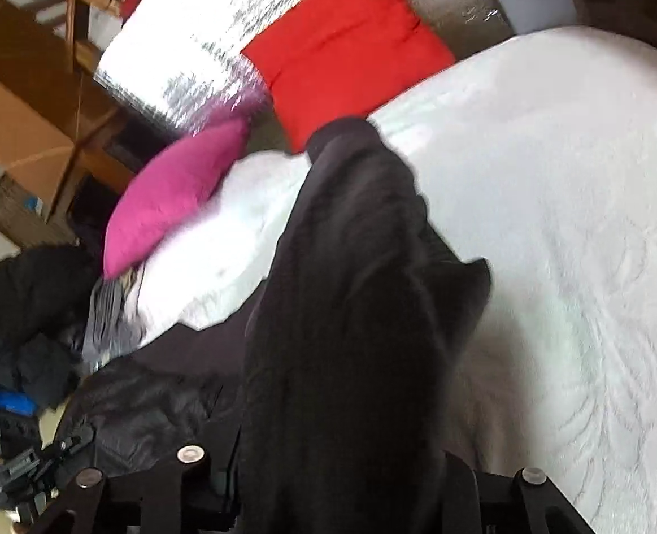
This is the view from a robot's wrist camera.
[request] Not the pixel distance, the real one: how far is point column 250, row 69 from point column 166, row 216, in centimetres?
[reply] 48.8 centimetres
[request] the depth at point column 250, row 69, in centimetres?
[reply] 79.6 centimetres
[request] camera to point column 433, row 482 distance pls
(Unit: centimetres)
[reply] 6.5 centimetres
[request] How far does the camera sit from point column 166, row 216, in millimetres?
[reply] 587 millimetres
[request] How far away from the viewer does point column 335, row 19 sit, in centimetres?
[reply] 59.2 centimetres
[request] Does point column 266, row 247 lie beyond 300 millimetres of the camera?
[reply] yes
